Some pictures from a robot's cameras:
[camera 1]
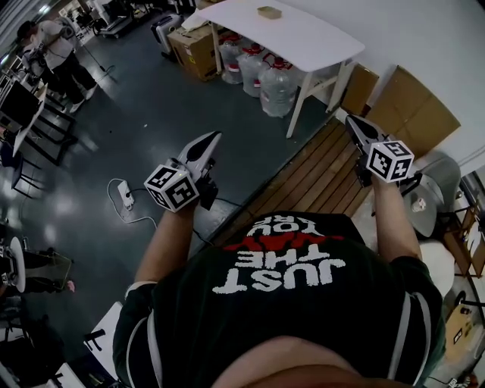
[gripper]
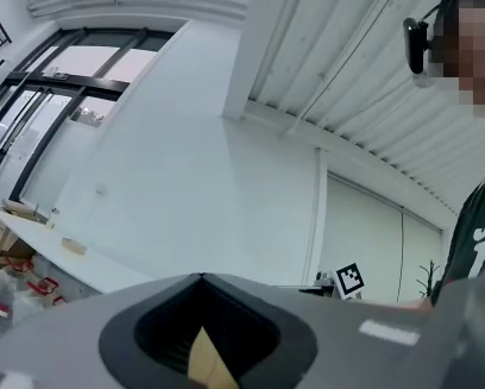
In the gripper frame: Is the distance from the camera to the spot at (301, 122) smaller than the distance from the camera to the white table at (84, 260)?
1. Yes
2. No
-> 2. No
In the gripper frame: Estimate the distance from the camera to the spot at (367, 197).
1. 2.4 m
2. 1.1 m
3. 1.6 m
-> 1. 2.4 m
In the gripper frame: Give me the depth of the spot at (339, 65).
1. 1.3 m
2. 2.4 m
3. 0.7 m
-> 1. 1.3 m
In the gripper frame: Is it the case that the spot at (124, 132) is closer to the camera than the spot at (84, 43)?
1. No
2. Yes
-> 2. Yes
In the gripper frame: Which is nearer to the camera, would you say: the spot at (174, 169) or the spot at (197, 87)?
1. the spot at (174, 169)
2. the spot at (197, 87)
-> 1. the spot at (174, 169)
